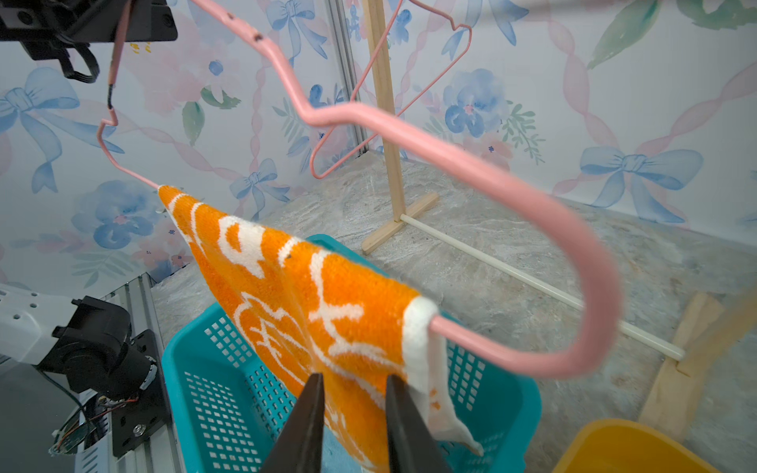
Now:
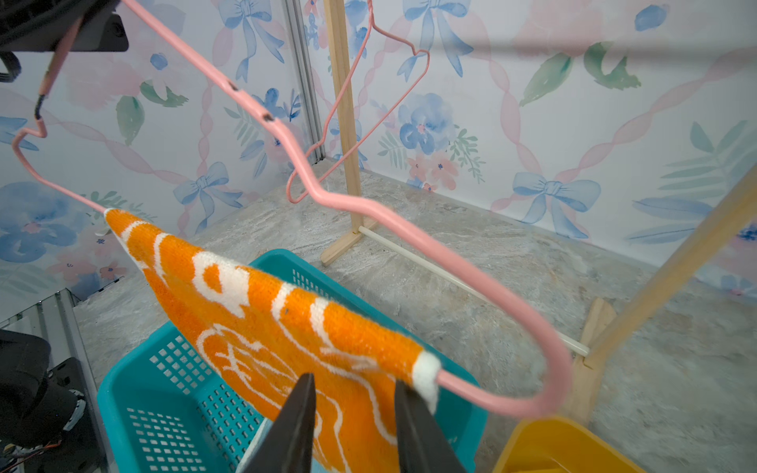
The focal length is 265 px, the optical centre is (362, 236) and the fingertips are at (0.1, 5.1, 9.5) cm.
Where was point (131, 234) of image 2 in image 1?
[176, 204]
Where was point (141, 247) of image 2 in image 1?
[183, 216]
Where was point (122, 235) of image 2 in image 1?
[169, 206]
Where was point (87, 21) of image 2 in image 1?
[135, 4]
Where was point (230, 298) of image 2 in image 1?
[249, 256]
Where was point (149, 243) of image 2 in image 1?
[188, 211]
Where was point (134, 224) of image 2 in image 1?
[178, 196]
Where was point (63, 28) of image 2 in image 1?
[117, 14]
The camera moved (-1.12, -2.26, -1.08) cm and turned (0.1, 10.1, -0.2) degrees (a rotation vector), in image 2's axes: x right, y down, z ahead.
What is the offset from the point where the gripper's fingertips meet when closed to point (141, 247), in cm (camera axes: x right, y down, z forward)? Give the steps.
Same point in image 1: (183, 216)
Lens distortion: small
With the camera's turn undone = (183, 216) rotated by (-0.1, -10.1, 0.2) degrees = (105, 213)
Parallax in x = 105 - 141 = -36 px
Pixels from centre = 105 - 362 = -257 px
Depth = (focal length * move right - pixels from centre * move ahead) / parallax = (265 * (-1.12) - (-257) * (-1.08)) / (-36) = (-296.8 - 277.56) / (-36) = -574.36 / (-36) = 16.0 cm
Right of the camera = (x - centre x) * depth / focal length = (141 - 362) * 16.0 / 265 = -13.3 cm
Down from the camera = (y - centre y) * depth / focal length = (247 - 236) * 16.0 / 265 = 0.7 cm
From the fingertips = (right, down, depth) - fingertips = (-13.3, 0.7, 16.0) - (0.1, 5.1, 9.5) = (-13.4, -4.4, 6.5) cm
Would closing now pinch that exact spot? no
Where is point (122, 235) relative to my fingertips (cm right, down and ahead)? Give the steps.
Same point in image 1: (169, 206)
Lens distortion: small
With the camera's turn undone = (169, 206) rotated by (-0.1, -10.1, 0.2) degrees = (86, 201)
Parallax in x = 86 - 122 = -36 px
Pixels from centre = 86 - 362 = -276 px
Depth = (focal length * move right - pixels from centre * move ahead) / parallax = (265 * (-1.12) - (-276) * (-1.08)) / (-36) = (-296.8 - 298.08) / (-36) = -594.88 / (-36) = 16.5 cm
Right of the camera = (x - centre x) * depth / focal length = (122 - 362) * 16.5 / 265 = -14.9 cm
Down from the camera = (y - centre y) * depth / focal length = (235 - 236) * 16.5 / 265 = -0.1 cm
From the fingertips = (right, down, depth) - fingertips = (-14.9, -0.1, 16.5) - (0.1, 5.1, 9.5) = (-15.0, -5.2, 7.0) cm
Would closing now pinch that exact spot? no
